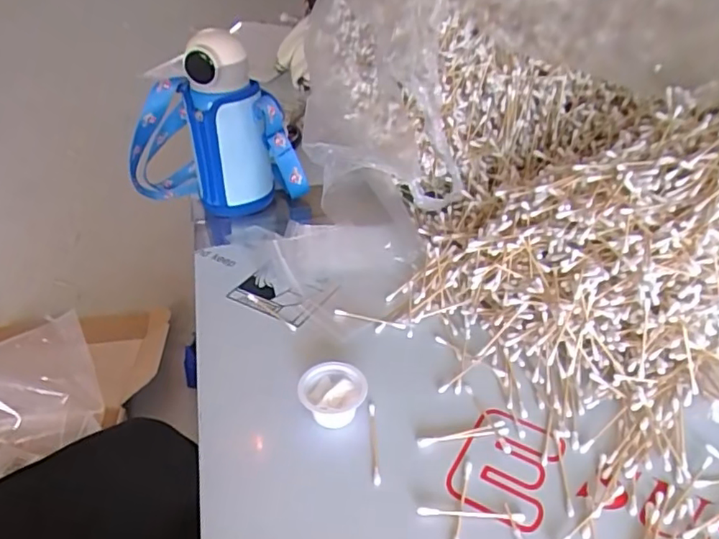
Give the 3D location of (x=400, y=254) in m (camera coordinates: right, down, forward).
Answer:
(0.044, -0.016, 0.619)

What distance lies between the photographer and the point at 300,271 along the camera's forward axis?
619 millimetres

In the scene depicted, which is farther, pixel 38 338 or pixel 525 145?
pixel 38 338

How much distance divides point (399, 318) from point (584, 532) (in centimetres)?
24.1

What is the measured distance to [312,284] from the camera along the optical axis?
605 mm

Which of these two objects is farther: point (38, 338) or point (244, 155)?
point (38, 338)

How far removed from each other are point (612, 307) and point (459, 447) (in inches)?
6.84

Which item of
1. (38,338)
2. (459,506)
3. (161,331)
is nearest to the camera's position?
(459,506)

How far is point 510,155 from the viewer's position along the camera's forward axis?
661 mm

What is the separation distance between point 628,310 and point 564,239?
78 mm

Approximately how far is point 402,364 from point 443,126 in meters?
0.28

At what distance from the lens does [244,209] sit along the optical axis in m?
0.72

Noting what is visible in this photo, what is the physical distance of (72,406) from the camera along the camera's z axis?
3.067ft

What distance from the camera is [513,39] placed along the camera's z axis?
65.1 centimetres

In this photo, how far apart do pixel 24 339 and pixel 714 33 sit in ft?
3.69

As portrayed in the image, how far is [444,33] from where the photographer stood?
0.66 meters

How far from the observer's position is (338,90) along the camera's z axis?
765mm

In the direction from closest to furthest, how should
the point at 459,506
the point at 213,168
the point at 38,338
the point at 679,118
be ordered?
the point at 459,506
the point at 679,118
the point at 213,168
the point at 38,338

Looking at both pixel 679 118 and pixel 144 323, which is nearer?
pixel 679 118

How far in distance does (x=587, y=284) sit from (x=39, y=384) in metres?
0.87

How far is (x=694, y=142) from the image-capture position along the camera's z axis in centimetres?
48.6

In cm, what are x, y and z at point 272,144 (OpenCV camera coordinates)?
(-10.6, -15.1, 69.1)

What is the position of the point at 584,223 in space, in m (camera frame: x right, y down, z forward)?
(0.187, -0.038, 0.474)
